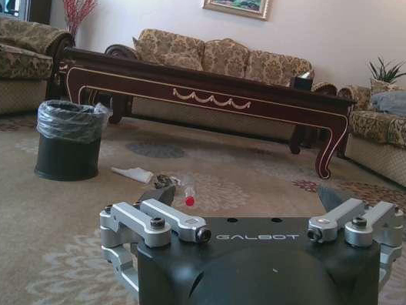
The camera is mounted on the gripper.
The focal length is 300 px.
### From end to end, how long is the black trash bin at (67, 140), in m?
0.311 m

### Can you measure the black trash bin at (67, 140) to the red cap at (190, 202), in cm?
49.7 cm

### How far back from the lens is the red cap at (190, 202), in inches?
41.1 in

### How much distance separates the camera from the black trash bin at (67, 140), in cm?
108.4 cm

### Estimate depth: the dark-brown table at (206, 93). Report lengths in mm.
1745 mm

